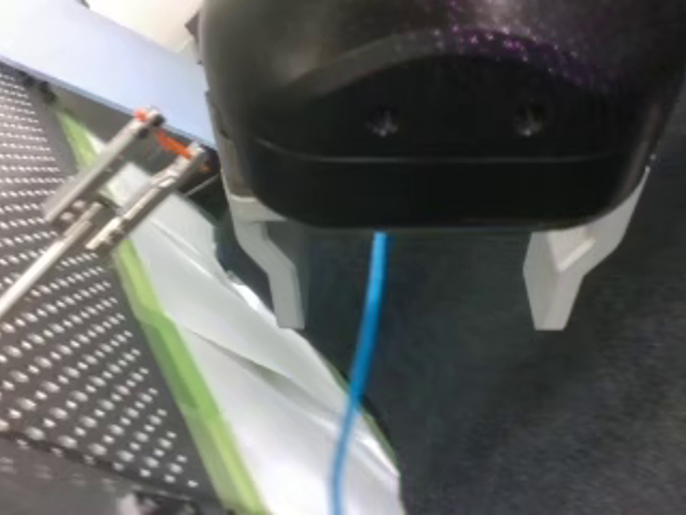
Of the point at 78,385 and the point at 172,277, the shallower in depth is the point at 78,385.
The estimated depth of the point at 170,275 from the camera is 0.70 m.
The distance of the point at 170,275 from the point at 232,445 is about 0.26 m.
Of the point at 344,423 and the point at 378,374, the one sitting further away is the point at 378,374.
